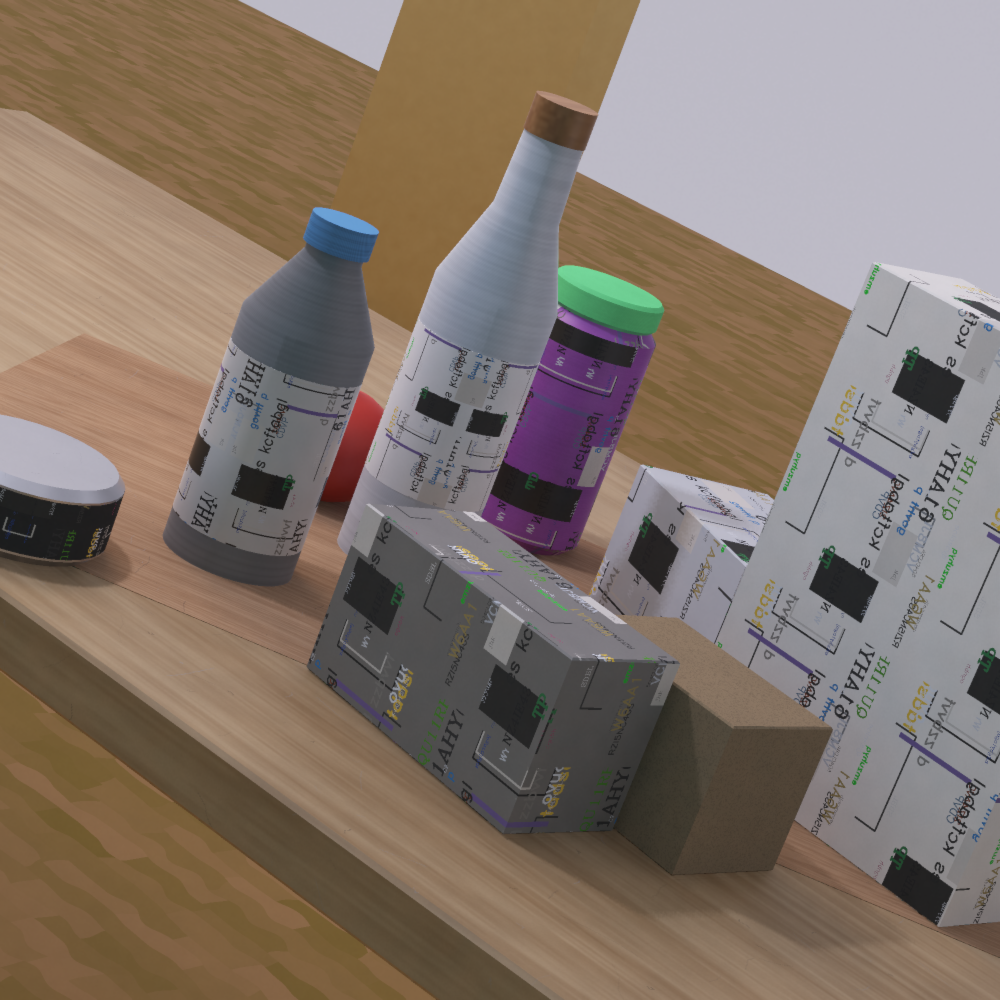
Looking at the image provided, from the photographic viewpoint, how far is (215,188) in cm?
497.9

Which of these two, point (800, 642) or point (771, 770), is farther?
point (800, 642)

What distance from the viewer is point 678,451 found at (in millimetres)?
4372

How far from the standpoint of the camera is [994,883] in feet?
3.636

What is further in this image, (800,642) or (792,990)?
(800,642)

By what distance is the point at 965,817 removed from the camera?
108.9 centimetres

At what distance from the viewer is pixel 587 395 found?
4.411 ft

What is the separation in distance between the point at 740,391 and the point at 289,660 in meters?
3.888

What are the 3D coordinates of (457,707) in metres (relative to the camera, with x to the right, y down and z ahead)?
(-0.016, 0.080, 1.048)

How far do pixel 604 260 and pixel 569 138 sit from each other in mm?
4484

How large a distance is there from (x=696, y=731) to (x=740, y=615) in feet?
0.472

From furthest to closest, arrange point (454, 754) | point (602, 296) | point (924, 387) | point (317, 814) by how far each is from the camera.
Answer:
1. point (602, 296)
2. point (924, 387)
3. point (454, 754)
4. point (317, 814)

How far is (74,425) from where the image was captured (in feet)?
4.279

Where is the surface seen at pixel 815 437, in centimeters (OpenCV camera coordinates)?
(13.4, -2.7, 115.5)

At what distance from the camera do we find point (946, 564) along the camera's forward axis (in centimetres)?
110.3

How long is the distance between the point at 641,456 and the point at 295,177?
137.1 cm

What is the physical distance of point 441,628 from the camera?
3.470 ft
